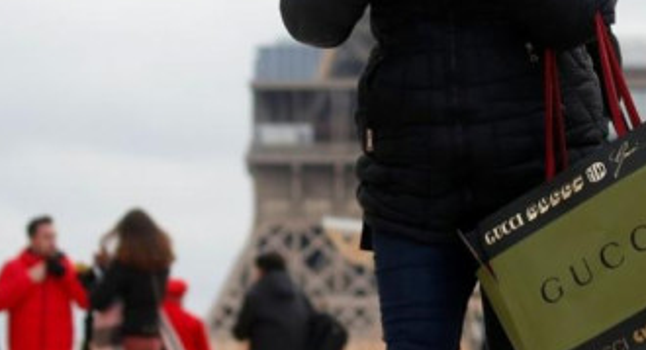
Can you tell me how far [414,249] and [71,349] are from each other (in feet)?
28.6

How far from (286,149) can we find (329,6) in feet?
152

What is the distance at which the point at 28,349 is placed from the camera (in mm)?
13812

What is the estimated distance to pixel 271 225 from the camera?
50668 millimetres

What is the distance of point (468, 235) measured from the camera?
5.30 metres

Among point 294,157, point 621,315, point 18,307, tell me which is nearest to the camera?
point 621,315

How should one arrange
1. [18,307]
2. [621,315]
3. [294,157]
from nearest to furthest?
1. [621,315]
2. [18,307]
3. [294,157]

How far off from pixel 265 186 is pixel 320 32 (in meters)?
46.0

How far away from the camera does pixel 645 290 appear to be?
17.1 feet

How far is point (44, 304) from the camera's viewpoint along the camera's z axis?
45.5 ft

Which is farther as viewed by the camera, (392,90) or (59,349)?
(59,349)

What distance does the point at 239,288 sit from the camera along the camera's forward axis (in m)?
47.8

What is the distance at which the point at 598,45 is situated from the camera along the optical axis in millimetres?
5398

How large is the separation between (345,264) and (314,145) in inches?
123

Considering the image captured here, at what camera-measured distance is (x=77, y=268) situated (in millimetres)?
14644

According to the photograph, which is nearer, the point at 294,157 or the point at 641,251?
the point at 641,251

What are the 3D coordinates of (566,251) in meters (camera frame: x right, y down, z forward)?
(0.43, 0.13, 5.22)

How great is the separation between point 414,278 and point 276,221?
149ft

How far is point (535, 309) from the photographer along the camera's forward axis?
17.2 ft

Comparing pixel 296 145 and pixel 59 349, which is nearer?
pixel 59 349

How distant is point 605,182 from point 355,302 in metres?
43.3

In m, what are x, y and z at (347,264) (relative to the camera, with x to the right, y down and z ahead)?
(0.40, 1.48, 49.25)

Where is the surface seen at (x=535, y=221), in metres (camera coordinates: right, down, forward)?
(0.37, 0.08, 5.23)
